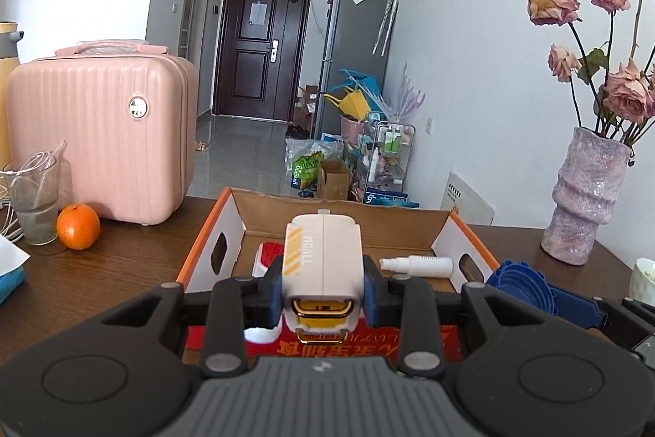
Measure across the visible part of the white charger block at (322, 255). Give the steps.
Physical span: about 5.6 cm
Opposite edges: (321, 209), (324, 339)
Apparent span = sqrt((324 - 321)^2 + (339 - 209)^2) = 130 px
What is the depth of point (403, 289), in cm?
9.9
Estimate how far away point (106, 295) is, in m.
0.301
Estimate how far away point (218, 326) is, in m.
0.073
